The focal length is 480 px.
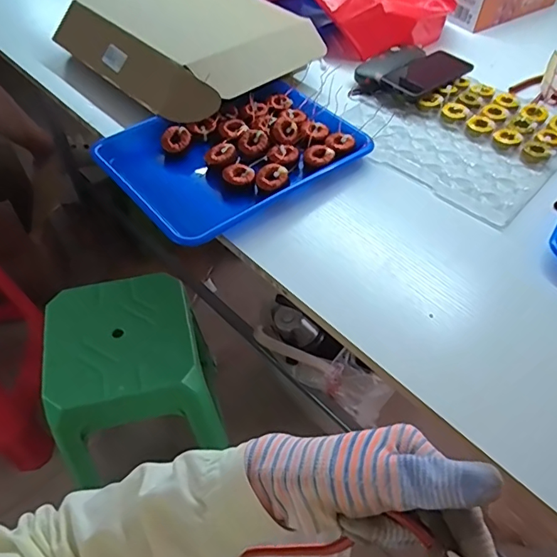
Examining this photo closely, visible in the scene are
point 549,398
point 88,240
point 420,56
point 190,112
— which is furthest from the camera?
point 88,240

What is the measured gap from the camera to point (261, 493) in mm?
283

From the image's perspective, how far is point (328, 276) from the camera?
22.47 inches

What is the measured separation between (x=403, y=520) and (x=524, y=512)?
1016 mm

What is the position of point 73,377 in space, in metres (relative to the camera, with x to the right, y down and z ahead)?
(-0.338, 0.163, 0.791)

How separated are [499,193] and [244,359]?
91.5 centimetres

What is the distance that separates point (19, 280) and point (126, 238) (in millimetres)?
317

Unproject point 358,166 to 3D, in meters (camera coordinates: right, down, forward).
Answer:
(0.113, -0.158, 0.676)

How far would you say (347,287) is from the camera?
22.15 inches

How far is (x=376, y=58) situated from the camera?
828 millimetres

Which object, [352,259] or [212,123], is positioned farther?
[212,123]

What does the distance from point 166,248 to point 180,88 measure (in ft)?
2.57

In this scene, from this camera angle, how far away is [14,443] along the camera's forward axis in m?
1.13

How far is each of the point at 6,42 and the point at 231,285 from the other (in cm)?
86.8

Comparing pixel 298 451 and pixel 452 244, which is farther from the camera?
pixel 452 244

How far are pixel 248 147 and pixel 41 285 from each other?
3.210ft

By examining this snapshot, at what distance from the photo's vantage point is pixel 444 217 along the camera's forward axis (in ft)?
2.04

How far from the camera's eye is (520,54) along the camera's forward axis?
0.90 m

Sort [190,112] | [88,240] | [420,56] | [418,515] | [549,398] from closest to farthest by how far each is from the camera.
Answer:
[418,515] < [549,398] < [190,112] < [420,56] < [88,240]

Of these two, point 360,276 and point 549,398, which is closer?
point 549,398

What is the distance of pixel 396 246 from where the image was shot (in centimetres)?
59.0

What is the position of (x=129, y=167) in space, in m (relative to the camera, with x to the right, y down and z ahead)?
(-0.206, -0.153, 0.663)

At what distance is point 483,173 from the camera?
2.226ft
